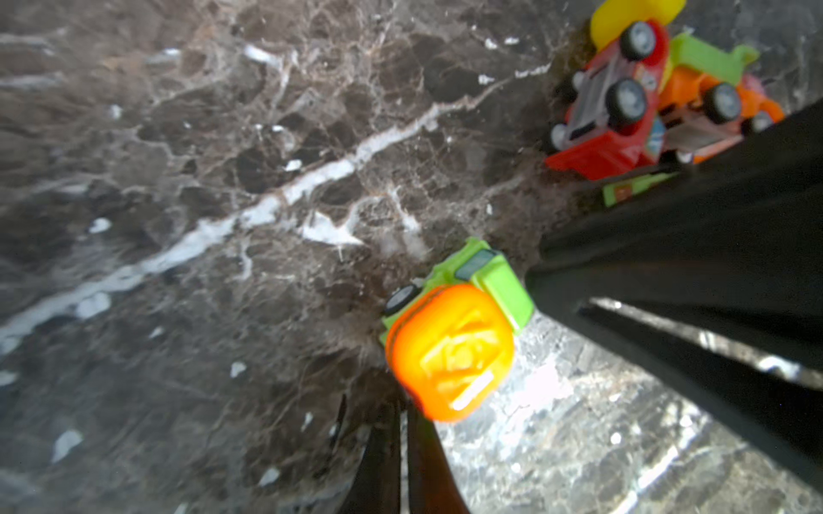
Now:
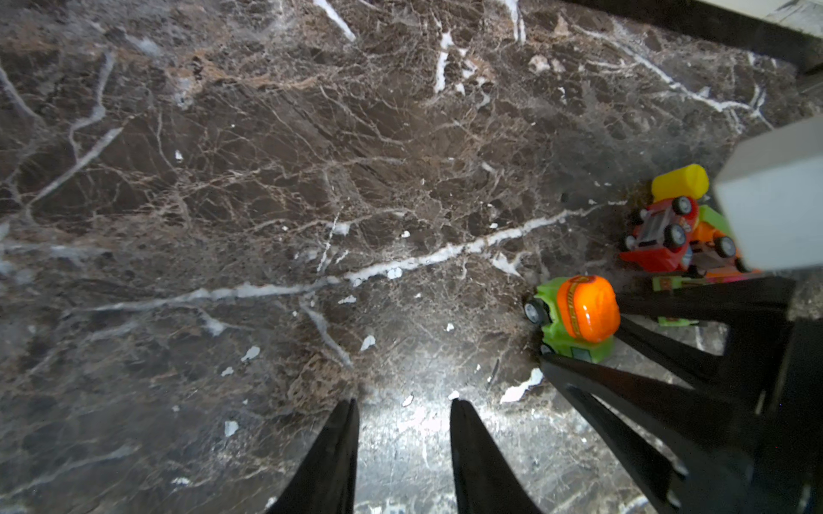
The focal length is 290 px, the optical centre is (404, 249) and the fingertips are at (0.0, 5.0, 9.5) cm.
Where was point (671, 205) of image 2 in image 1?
[618, 46]
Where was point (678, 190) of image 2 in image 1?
[632, 15]
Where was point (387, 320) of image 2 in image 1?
[98, 394]
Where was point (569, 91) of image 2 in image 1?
out of view
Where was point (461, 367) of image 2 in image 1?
[273, 429]
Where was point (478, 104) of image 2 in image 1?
out of view
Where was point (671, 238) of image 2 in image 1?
[619, 108]
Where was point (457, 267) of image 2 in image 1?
[229, 260]
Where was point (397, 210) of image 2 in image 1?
[67, 184]
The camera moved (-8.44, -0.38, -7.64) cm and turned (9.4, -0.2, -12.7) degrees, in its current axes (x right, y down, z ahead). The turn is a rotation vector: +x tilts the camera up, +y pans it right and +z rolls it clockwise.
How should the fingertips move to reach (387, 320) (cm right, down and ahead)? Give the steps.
In image 1: (98, 394)
Lens distortion: small
With the camera's turn undone = (98, 394) rotated by (-9.4, 0.2, 12.7) degrees = (44, 378)
Shift in x = 44 - 387 = -343 px
Pixels from centre = 44 - 404 = -360 px
Depth = (focal length * move right - pixels from centre * move ahead) / shift = (290 * (-8.44) - (-360) * (-7.64)) / (-343) = (-2447.6 - 2750.4) / (-343) = -5198 / (-343) = 15.2 cm
Right of the camera ≈ -0.9 cm
Down from the camera ≈ 3.5 cm
From the fingertips = (right, down, depth) - fingertips = (-0.9, 3.5, 15.2) - (0.0, 5.0, 9.5) = (-0.9, -1.5, 5.7) cm
Would the fingertips close on that exact spot? no
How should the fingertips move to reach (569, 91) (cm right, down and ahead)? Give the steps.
In image 1: out of view, so can't triangulate
Estimated depth ≈ 19.9 cm
Right of the camera ≈ 11.4 cm
Down from the camera ≈ -10.2 cm
From the fingertips = (right, down, depth) - fingertips = (11.4, -10.2, 19.9) - (0.0, 5.0, 9.5) = (11.4, -15.2, 10.4) cm
Would the fingertips close on that exact spot? no
